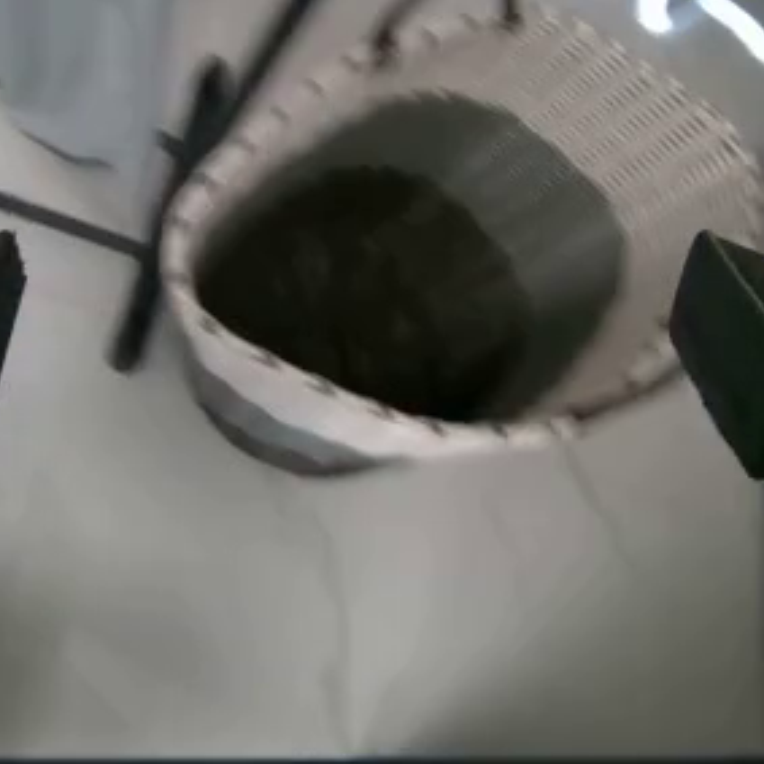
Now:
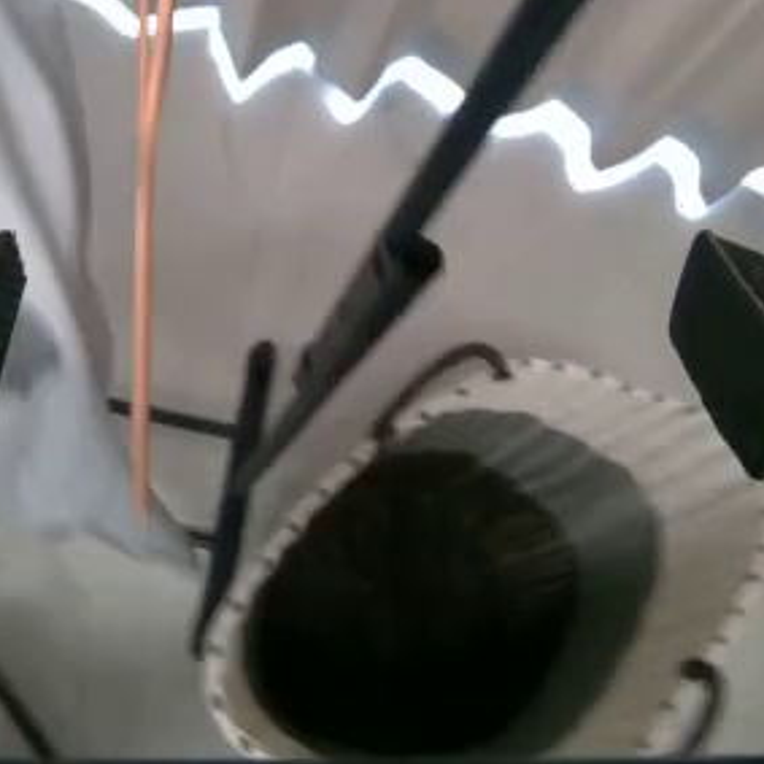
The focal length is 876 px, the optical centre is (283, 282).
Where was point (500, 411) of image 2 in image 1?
[479, 101]
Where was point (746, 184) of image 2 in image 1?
[703, 5]
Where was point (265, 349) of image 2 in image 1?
[216, 65]
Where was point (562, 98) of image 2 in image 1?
out of view
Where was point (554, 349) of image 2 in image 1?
hidden
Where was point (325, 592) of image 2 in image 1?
[256, 317]
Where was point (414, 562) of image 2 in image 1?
[350, 304]
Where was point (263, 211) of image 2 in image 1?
out of view
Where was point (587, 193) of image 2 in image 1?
out of view
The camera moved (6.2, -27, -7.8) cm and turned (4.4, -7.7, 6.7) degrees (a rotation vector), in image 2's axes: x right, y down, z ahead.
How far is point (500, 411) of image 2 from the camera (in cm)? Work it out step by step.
Same point in image 1: (479, 101)
Lens distortion: small
Corrected for the turn = (479, 101) rotated by (-4.4, 7.7, -6.7) degrees = (584, 136)
Shift in y = 136 - 411 = -275 px
Pixels from centre = 136 - 282 = -146 px
Depth = (focal length * move down - pixels from centre * move ahead) / shift = (876 * (-27) - (-146) * (-7.8)) / (-275) = (-23652 - 1138.8) / (-275) = -24790.8 / (-275) = 90.1 cm
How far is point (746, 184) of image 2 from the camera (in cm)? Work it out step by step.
Same point in image 1: (703, 5)
Lens distortion: small
Corrected for the turn = (703, 5) rotated by (-4.4, 7.7, -6.7) degrees = (811, 4)
Shift in y = 4 - 184 = -180 px
Pixels from centre = 4 - 282 = -278 px
Depth = (focal length * move down - pixels from centre * move ahead) / shift = (876 * (-27) - (-278) * (-7.8)) / (-180) = (-23652 - 2168.4) / (-180) = -25820.4 / (-180) = 143.4 cm
